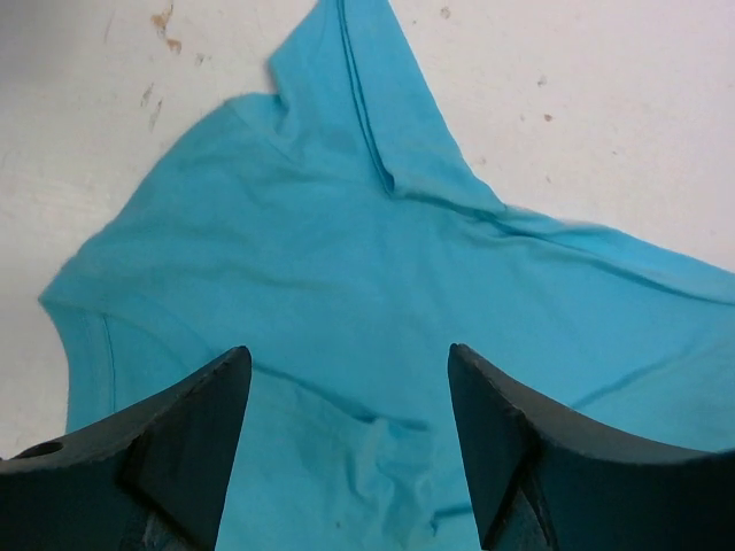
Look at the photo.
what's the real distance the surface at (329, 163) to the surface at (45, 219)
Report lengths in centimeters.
They're about 15.5cm apart.
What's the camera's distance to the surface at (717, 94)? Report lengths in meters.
Maybe 0.406m.
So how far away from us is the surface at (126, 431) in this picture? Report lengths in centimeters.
Around 8.0cm.
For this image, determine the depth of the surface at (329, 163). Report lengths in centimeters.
Around 27.8cm.
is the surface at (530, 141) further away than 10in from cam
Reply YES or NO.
YES.
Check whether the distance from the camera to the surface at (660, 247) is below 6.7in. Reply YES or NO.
NO.
